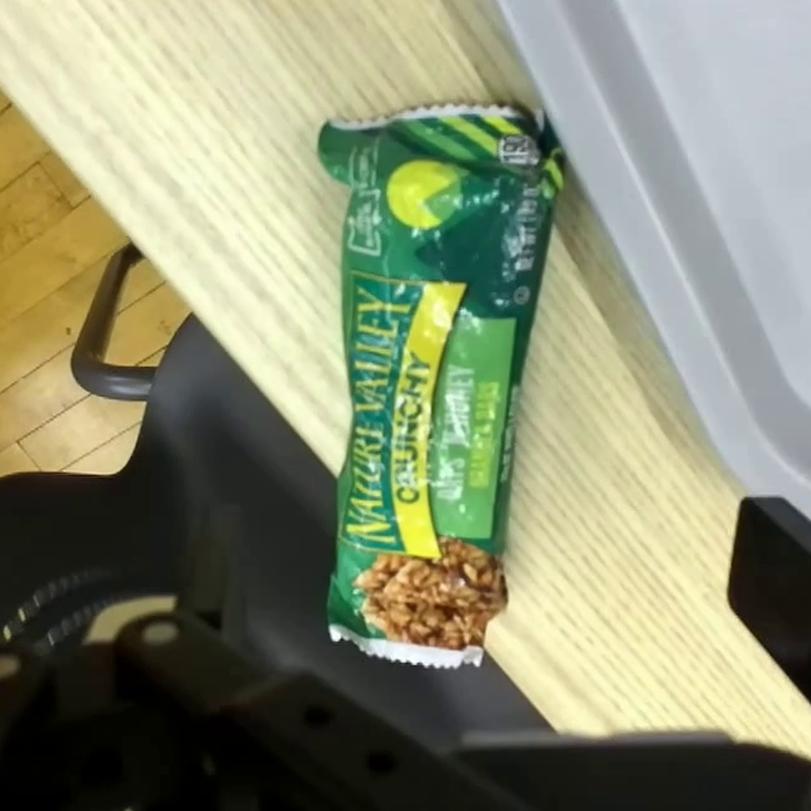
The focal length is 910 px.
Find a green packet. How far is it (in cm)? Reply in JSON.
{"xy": [450, 171], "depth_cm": 17.8}
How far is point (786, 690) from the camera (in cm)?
24.3
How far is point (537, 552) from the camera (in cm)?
23.5
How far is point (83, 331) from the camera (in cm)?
65.5
